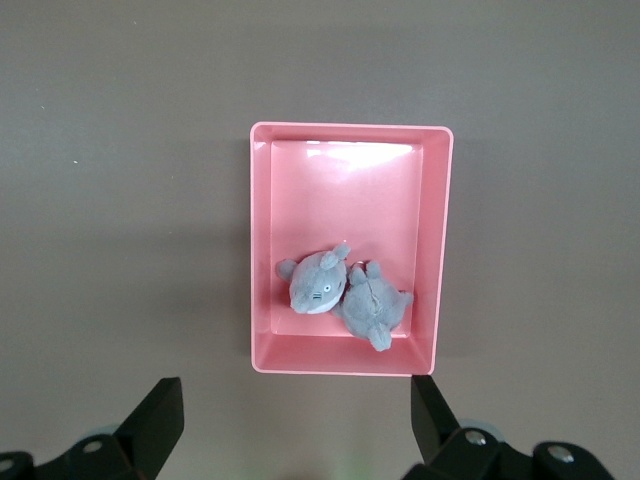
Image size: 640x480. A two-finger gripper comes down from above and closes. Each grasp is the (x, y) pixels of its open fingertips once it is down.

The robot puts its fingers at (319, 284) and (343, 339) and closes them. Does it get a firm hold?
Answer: No

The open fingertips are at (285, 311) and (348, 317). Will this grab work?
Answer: No

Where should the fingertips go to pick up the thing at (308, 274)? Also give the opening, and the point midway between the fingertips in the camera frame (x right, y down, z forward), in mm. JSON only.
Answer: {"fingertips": [[286, 278], [349, 286]], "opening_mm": 87, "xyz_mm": [-6, 56, 534]}

